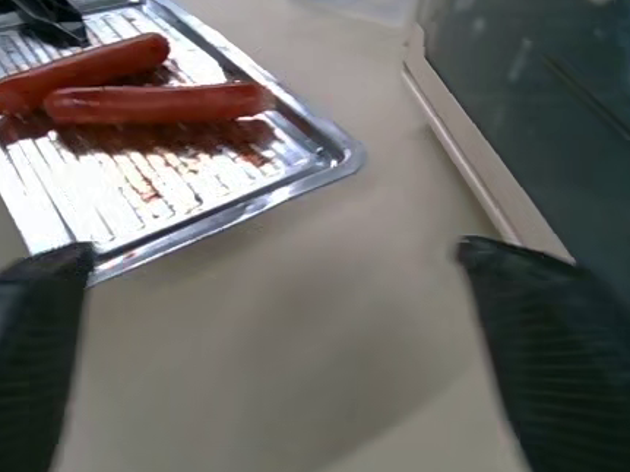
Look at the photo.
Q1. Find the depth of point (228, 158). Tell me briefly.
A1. The range from the camera to point (228, 158) is 27 centimeters.

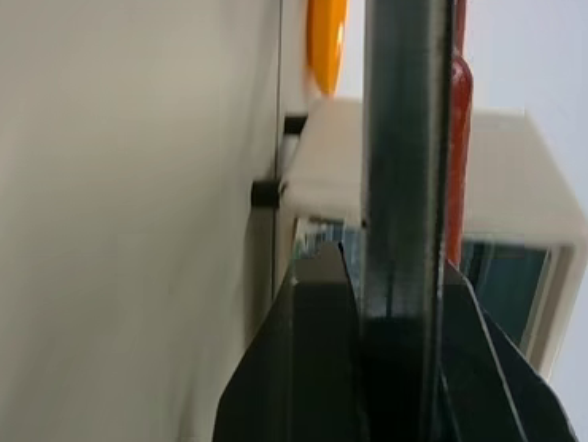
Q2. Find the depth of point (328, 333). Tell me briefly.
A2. The range from the camera to point (328, 333) is 7 centimeters.

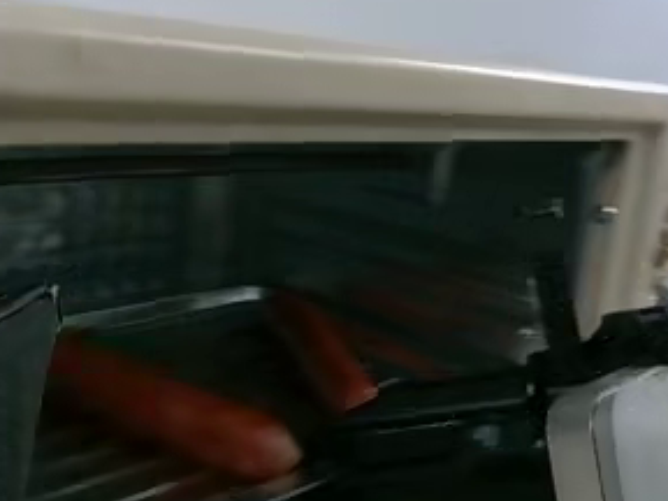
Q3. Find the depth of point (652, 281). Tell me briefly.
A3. The range from the camera to point (652, 281) is 37 centimeters.

